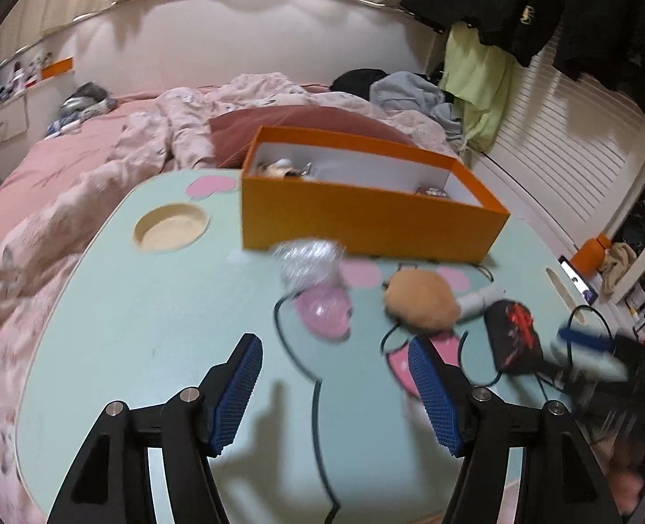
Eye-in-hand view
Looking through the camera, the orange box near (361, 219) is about 20.8 cm away.
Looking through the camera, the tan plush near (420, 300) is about 17.0 cm away.
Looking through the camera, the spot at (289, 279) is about 18.4 cm away.
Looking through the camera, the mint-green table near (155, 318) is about 15.9 cm away.
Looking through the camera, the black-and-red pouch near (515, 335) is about 16.0 cm away.
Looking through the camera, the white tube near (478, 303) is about 19.3 cm away.
